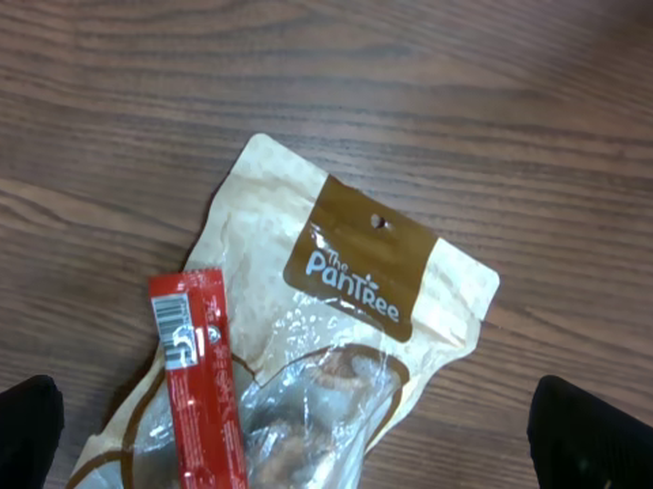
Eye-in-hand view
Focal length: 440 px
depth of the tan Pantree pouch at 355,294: 21 centimetres.
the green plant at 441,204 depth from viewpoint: Not visible.
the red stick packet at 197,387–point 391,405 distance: 10 centimetres.
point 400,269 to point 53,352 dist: 18 centimetres.
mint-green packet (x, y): No mint-green packet visible.
